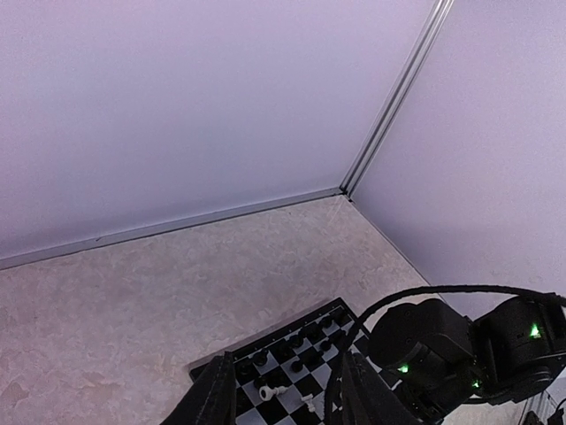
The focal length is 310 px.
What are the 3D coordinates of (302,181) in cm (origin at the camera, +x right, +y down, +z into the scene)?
(4.2, -7.5, 73.3)

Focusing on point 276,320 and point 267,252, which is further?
point 267,252

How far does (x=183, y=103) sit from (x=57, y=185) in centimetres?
22.1

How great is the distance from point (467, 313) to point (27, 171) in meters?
0.92

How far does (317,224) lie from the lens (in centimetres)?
67.7

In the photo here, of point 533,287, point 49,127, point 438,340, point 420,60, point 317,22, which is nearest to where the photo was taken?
point 438,340

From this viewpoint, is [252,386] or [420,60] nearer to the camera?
[252,386]

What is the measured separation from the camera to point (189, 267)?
47.7 centimetres

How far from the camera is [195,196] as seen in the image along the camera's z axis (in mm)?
560

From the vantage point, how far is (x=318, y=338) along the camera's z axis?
0.44 m

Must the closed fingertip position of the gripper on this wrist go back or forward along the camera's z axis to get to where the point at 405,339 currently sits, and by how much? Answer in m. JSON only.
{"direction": "forward", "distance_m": 0.110}

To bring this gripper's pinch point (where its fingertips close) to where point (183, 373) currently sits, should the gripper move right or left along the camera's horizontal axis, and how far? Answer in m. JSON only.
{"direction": "left", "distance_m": 0.128}

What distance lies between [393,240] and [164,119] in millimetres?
638

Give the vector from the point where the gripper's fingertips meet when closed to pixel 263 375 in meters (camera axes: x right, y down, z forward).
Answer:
(-0.027, 0.159, 0.272)

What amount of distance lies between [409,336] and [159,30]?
1.357 feet

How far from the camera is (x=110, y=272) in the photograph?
0.41 m

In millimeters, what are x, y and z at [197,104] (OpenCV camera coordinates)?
(-127, -159, 432)

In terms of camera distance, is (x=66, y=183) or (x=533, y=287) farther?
(x=533, y=287)

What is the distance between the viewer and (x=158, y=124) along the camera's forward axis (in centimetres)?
41.3

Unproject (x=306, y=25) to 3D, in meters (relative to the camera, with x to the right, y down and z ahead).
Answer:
(0.036, -0.298, 0.435)

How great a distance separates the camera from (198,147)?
48.8cm

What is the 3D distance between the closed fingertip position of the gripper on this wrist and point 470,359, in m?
0.19

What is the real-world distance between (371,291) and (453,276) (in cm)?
26.7

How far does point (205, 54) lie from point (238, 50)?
5.1cm

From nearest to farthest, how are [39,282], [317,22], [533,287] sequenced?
[39,282], [317,22], [533,287]

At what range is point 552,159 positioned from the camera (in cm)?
46.1

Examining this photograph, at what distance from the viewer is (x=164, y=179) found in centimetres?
48.8
